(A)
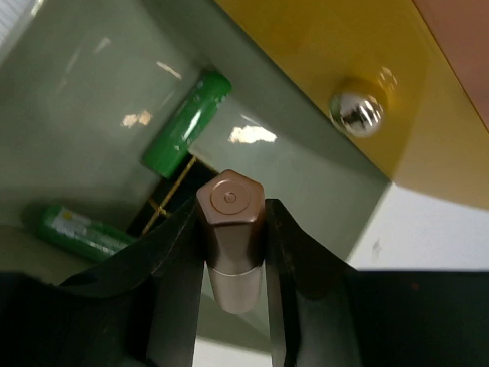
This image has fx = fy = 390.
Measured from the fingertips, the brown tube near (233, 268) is 2.7 cm away.
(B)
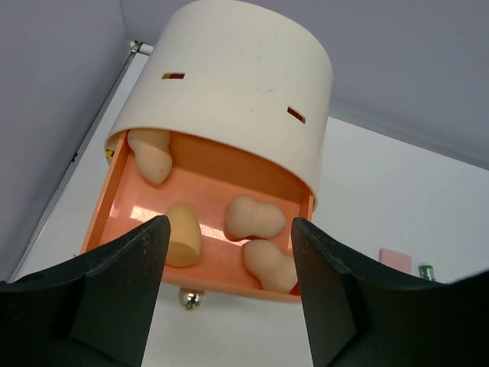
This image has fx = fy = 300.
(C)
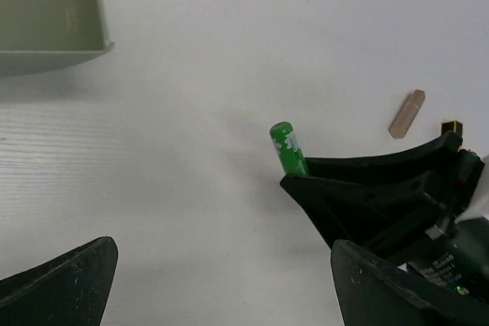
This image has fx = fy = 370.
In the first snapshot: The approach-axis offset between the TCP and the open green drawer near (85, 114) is 8.2 cm.
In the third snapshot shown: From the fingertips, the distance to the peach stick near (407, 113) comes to 42.6 cm.
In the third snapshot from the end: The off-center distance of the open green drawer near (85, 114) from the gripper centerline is 9.0 cm to the left.
